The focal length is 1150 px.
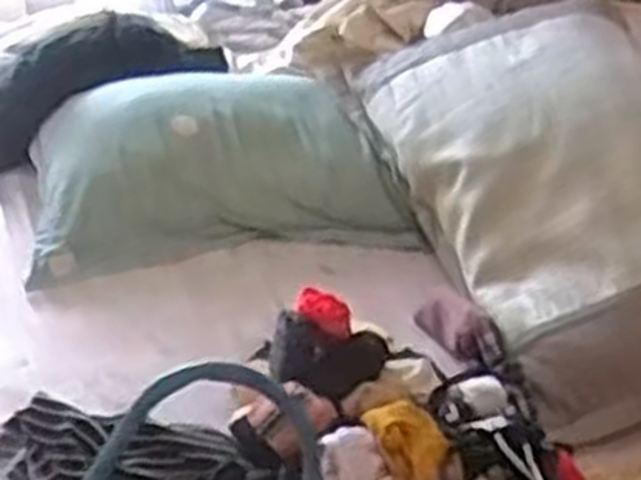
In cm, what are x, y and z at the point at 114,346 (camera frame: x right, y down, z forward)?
(-26.0, 13.6, 144.4)

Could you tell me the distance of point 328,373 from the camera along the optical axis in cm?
132.7

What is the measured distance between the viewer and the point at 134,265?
1.56 m

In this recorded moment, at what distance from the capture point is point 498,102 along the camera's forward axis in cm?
156.1

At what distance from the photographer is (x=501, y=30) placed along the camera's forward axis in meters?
1.72

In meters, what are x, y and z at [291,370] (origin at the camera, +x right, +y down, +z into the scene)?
(-0.033, 0.149, 1.325)

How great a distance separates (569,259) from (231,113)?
54.4 centimetres

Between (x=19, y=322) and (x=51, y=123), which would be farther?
(x=51, y=123)

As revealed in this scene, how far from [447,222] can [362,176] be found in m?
0.15

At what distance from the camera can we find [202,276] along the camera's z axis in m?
1.56

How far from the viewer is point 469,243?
1528 millimetres

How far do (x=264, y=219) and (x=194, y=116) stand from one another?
0.19m

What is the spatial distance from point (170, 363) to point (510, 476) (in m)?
0.47

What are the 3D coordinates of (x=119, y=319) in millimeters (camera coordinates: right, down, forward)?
(-264, 105, 1496)

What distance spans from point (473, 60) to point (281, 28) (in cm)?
56.5

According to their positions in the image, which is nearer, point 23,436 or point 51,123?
point 23,436

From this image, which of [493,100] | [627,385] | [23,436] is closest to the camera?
[23,436]

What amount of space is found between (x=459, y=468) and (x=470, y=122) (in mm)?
545

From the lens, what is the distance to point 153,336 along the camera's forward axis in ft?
4.84

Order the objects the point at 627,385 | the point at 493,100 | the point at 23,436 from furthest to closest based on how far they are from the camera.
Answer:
the point at 493,100 > the point at 627,385 > the point at 23,436

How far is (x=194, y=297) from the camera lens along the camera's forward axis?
1541mm

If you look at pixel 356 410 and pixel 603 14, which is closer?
pixel 356 410

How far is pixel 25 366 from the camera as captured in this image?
1.37 m
